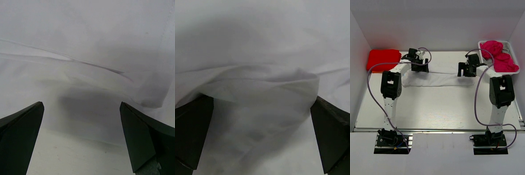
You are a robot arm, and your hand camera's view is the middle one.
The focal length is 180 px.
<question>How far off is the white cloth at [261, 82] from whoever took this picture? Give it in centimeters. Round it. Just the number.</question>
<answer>15</answer>
